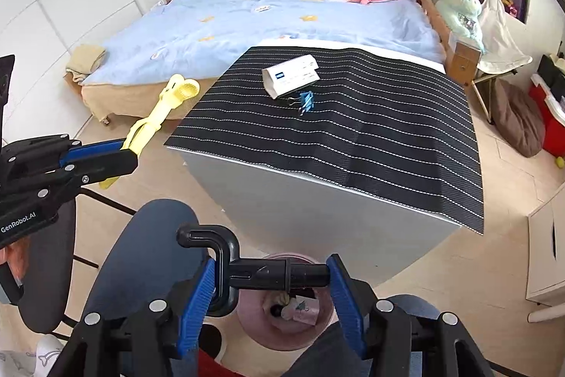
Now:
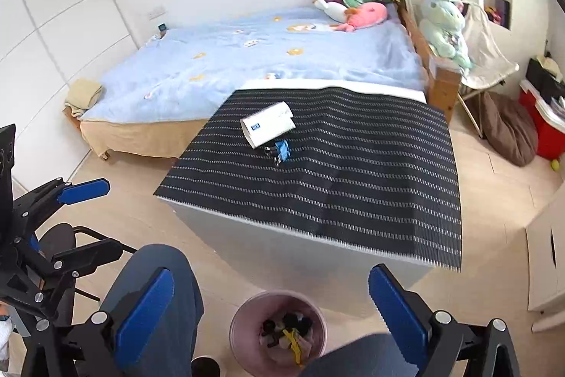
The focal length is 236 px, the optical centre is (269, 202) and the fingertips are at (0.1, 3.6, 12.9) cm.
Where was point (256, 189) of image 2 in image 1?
[279, 137]
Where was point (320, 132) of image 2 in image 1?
[344, 88]
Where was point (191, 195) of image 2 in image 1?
[207, 144]
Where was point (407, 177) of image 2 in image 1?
[432, 138]
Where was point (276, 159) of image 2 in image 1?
[300, 110]
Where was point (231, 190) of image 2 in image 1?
[252, 138]
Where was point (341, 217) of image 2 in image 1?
[369, 169]
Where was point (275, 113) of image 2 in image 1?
[299, 64]
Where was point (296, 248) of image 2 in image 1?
[320, 201]
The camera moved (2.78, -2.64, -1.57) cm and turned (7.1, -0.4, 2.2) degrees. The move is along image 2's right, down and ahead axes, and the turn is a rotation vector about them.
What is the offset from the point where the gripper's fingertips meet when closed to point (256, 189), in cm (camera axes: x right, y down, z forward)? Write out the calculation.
In image 1: (279, 137)
Lens distortion: small
Corrected for the turn = (279, 137) rotated by (-7.1, 0.4, -2.2) degrees = (278, 167)
Shift in x = 278 − 256 = 22 px
Pixels from centre = 278 − 269 = 9 px
Depth = (focal length × move right − pixels from centre × move ahead) ÷ shift = (236 × 2.78 − 9 × (-1.57)) ÷ 22 = (656.08 − (-14.13)) ÷ 22 = 670.21 ÷ 22 = 30.5 cm
Right of the camera = (x − centre x) × depth ÷ focal length = (256 − 269) × 30.5 ÷ 236 = -1.7 cm
Down from the camera = (y − centre y) × depth ÷ focal length = (189 − 202) × 30.5 ÷ 236 = -1.7 cm
From the fingertips = (right, down, depth) − fingertips = (-1.7, -1.7, 30.5) − (0.1, 3.6, 12.9) = (-1.8, -5.3, 17.6) cm
Is that point where the fingertips would close? no
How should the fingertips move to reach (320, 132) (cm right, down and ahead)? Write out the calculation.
In image 1: (344, 88)
Lens distortion: too large to triangulate
Estimated depth ≈ 32.4 cm
Right of the camera ≈ 7.4 cm
Down from the camera ≈ -10.0 cm
From the fingertips = (right, down, depth) − fingertips = (7.4, -10.0, 32.4) − (0.1, 3.6, 12.9) = (7.3, -13.6, 19.5) cm
Is that point where the fingertips would close? no
